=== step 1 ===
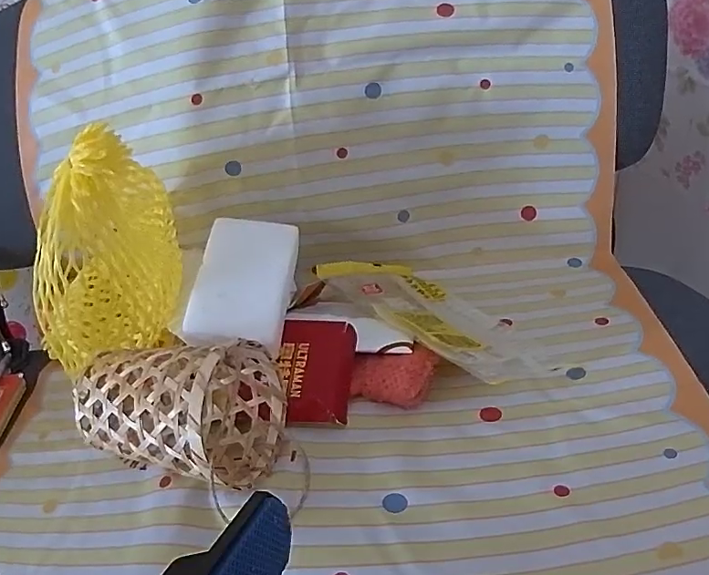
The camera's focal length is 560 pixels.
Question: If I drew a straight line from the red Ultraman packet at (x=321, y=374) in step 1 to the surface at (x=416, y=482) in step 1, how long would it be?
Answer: 10.2cm

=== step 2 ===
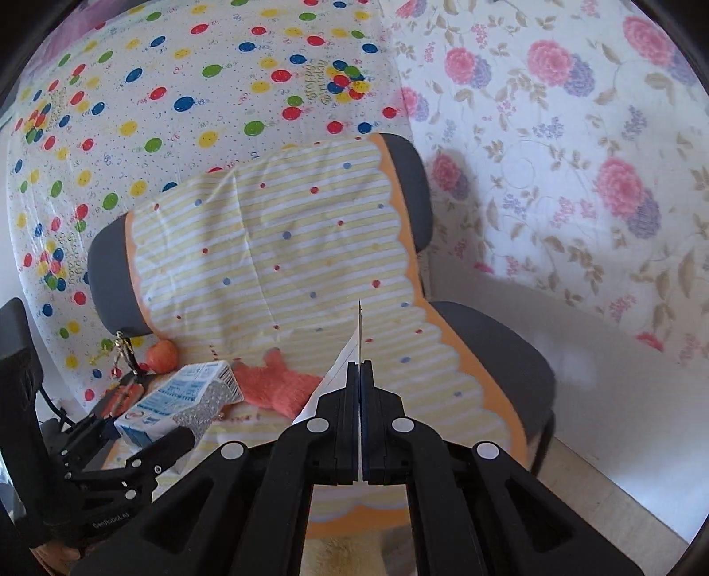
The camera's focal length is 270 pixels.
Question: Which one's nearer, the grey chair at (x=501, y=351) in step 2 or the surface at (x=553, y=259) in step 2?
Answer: The grey chair at (x=501, y=351) in step 2

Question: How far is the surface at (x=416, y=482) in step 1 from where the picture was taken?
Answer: 32.9cm

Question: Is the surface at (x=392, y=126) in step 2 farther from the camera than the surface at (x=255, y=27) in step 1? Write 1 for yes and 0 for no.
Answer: 1

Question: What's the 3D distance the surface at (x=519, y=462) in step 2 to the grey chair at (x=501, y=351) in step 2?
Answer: 16.0cm

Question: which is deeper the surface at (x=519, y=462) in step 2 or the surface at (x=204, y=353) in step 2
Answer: The surface at (x=204, y=353) in step 2

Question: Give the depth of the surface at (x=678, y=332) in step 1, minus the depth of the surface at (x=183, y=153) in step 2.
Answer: -9.6cm

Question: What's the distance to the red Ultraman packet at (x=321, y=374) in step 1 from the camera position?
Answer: 38.8cm

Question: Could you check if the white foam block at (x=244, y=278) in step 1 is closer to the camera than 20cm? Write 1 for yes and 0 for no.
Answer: 0

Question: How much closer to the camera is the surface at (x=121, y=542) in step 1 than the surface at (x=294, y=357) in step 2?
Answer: 12.2cm

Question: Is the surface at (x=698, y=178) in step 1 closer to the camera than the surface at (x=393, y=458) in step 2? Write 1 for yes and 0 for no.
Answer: 0

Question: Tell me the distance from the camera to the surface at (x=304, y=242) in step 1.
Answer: 53.2cm

